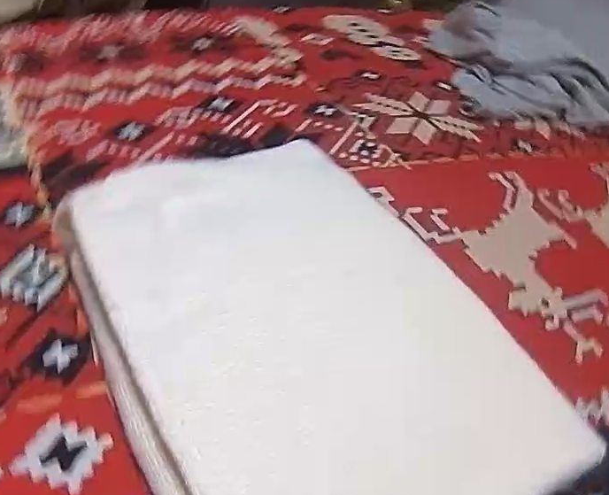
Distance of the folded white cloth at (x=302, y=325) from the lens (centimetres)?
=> 22.3 centimetres.
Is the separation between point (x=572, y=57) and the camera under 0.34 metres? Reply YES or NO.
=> NO.
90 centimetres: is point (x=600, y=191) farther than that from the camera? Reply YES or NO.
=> NO.
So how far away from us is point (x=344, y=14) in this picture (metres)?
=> 0.683 metres.
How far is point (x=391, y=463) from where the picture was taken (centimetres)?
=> 18.3 centimetres.
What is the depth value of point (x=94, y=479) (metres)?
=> 0.209 metres.
